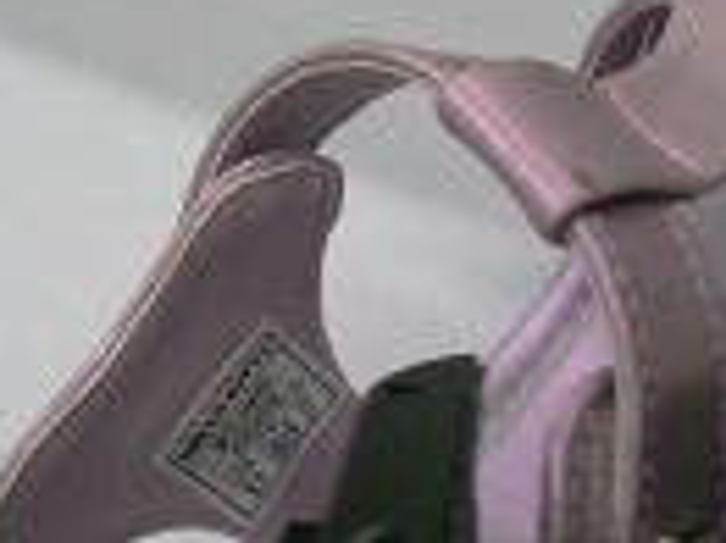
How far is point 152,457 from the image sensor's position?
0.402ft

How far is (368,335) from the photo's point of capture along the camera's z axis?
0.187 metres

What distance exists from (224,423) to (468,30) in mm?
118

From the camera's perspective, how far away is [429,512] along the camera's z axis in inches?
2.89

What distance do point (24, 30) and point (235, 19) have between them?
0.181 ft

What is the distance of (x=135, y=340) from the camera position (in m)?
0.116

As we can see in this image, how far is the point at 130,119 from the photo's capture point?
9.65 inches

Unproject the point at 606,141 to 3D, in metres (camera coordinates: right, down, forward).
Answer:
(0.019, -0.010, 0.092)

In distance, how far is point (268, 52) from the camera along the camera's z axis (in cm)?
24.2

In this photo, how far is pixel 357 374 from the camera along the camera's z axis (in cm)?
18.3

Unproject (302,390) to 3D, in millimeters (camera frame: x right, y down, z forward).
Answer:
(-6, 14, 137)

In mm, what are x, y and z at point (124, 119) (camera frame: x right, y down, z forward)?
(-45, -29, 246)

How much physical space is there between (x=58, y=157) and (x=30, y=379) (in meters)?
0.055

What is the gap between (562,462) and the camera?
8.9 centimetres

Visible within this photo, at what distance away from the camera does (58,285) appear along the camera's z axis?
0.724 feet

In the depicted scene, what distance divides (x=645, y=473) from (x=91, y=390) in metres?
0.054
